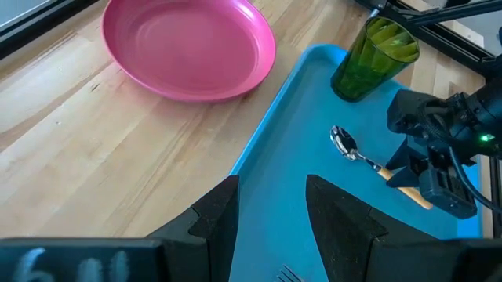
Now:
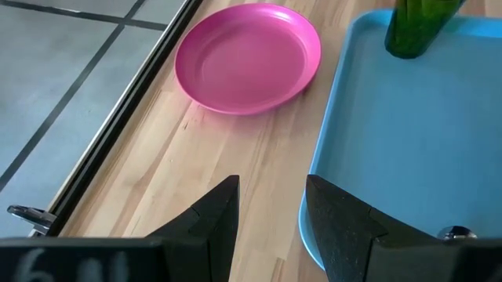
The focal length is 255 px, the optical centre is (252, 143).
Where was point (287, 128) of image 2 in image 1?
[215, 128]
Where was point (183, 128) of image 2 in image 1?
[91, 88]
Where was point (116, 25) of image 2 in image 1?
out of view
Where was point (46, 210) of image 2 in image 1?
out of view
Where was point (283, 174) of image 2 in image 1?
[195, 177]
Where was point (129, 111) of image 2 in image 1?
[17, 41]
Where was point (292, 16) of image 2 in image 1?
[257, 17]
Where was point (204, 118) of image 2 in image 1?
[122, 86]
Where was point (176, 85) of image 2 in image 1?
[99, 37]
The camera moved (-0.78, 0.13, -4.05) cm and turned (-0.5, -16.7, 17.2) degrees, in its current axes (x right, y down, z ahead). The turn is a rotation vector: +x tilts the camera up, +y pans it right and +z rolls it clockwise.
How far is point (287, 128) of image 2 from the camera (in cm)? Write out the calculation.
Match in image 1: (215, 128)
Lens distortion: small
With the camera's turn undone = (215, 128) rotated by (0.5, 16.7, -17.2) degrees = (286, 126)
Shift in y = 126 − 128 = -2 px, too small to triangulate
Estimated depth ≈ 39.5 cm
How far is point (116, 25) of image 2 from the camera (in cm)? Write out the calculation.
Match in image 1: out of view, so can't triangulate
Estimated depth ≈ 195.5 cm
